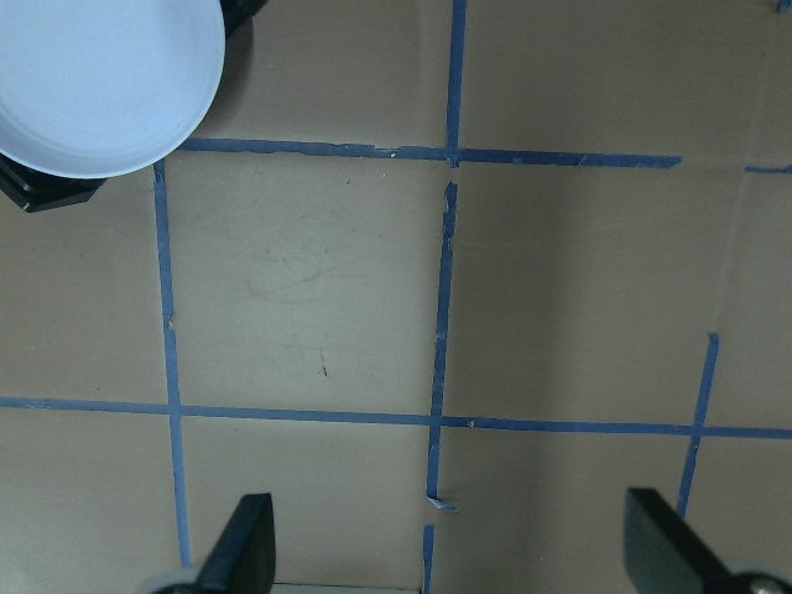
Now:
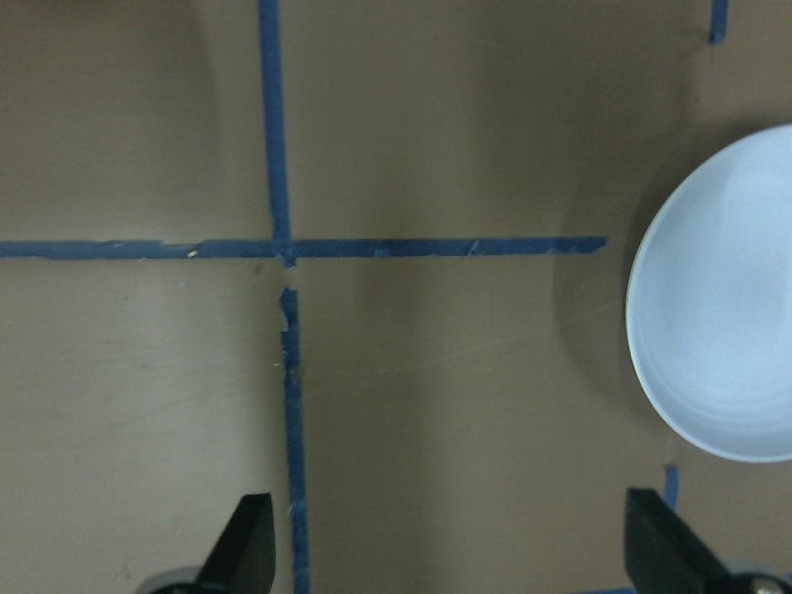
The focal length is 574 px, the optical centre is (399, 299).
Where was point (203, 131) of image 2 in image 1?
[407, 71]
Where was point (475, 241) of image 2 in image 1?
[584, 155]
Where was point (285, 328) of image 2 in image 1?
[446, 210]
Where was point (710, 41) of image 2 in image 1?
[777, 10]
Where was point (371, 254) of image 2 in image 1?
[510, 161]
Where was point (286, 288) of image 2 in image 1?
[450, 182]
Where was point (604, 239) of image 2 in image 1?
[680, 158]
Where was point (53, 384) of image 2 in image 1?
[297, 237]
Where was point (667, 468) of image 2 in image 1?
[711, 335]
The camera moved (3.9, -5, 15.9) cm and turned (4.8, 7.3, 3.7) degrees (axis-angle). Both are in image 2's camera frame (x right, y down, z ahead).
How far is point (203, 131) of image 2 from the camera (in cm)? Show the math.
Same point in image 1: (407, 71)
Lens distortion: small
With the camera's turn undone = (407, 71) rotated by (-4.8, -7.3, -3.7) degrees = (321, 126)
Disparity in x = 321 - 203 = 118 px
Pixels from centre = 321 - 399 = -78 px
Depth = (focal length × move right - pixels from centre × move ahead) / disparity = (574 × 3.9 - (-78) × 15.9) / 118 = (2238.6 - (-1240.2)) / 118 = 3478.8 / 118 = 29.5 cm
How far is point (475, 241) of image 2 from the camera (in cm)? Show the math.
Same point in image 1: (584, 155)
Lens distortion: small
With the camera's turn undone = (584, 155) rotated by (-4.8, -7.3, -3.7) degrees = (496, 200)
Disparity in y = 200 - 241 = -41 px
Pixels from centre = 200 - 299 = -99 px
Depth = (focal length × move down - pixels from centre × move ahead) / disparity = (574 × (-5) - (-99) × 15.9) / (-41) = (-2870 - (-1574.1)) / (-41) = -1295.9 / (-41) = 31.6 cm
